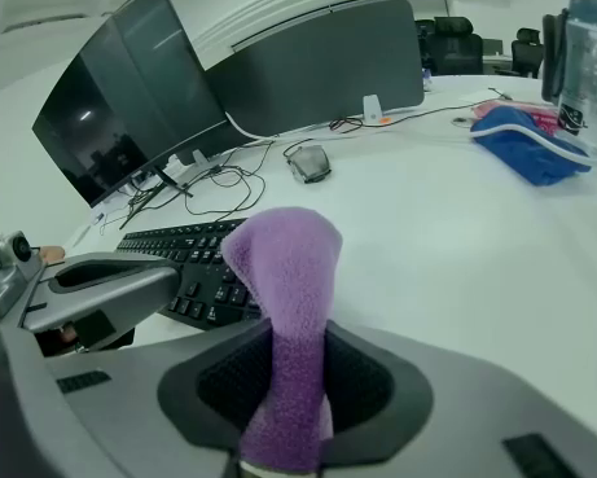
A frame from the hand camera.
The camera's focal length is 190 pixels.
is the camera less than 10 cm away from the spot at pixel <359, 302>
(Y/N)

N.

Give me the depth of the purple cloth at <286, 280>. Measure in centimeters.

It's about 10.8 cm away.

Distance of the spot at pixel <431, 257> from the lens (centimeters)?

14.8 cm.

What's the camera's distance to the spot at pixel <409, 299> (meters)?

About 0.133 m.

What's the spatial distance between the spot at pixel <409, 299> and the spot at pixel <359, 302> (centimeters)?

Roughly 3.8 cm.

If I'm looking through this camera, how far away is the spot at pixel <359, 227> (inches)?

It's about 7.8 in away.

